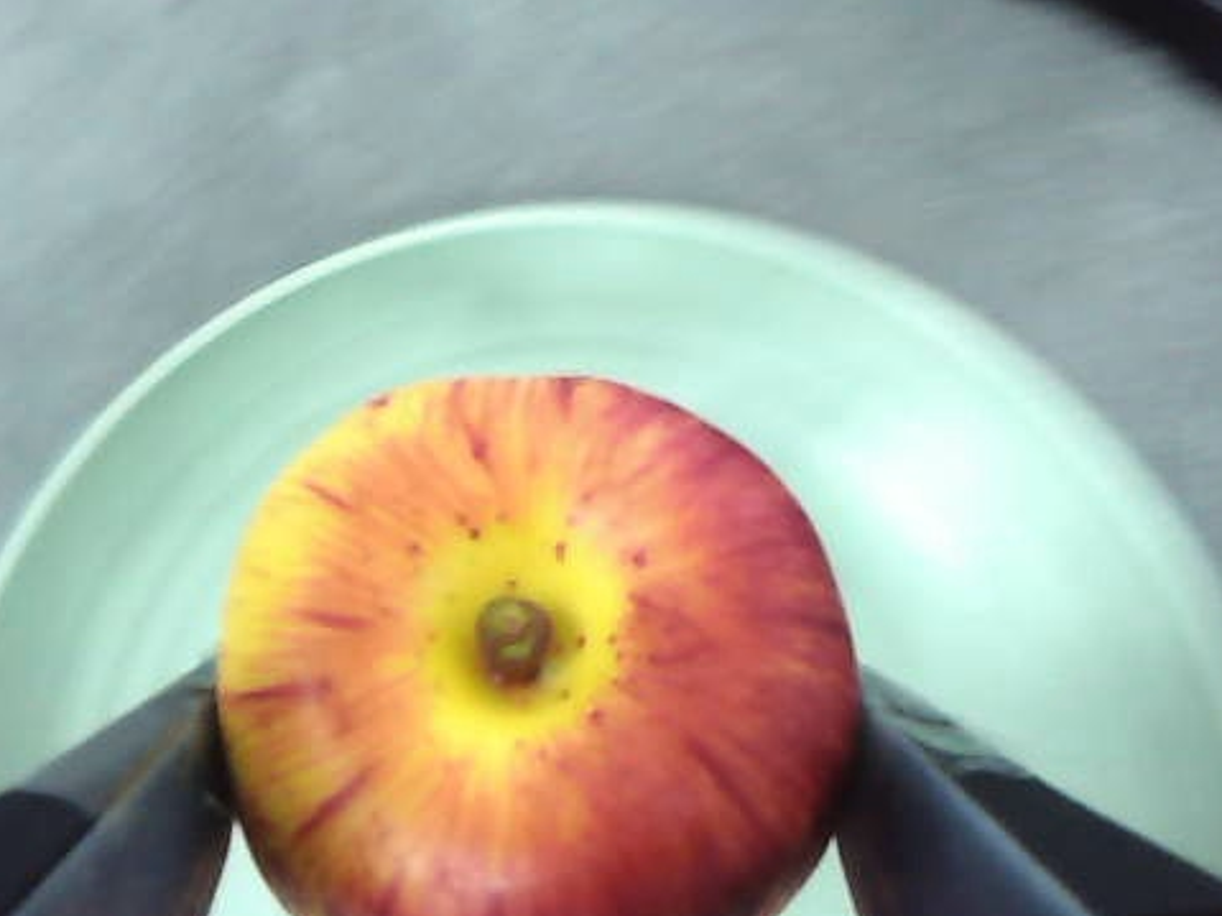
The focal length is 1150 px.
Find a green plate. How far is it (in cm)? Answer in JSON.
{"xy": [1029, 580], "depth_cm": 20.0}
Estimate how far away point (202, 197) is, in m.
0.24
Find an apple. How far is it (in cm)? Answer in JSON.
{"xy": [542, 700], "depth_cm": 10.0}
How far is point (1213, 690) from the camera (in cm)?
19.1
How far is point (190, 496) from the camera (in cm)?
21.3
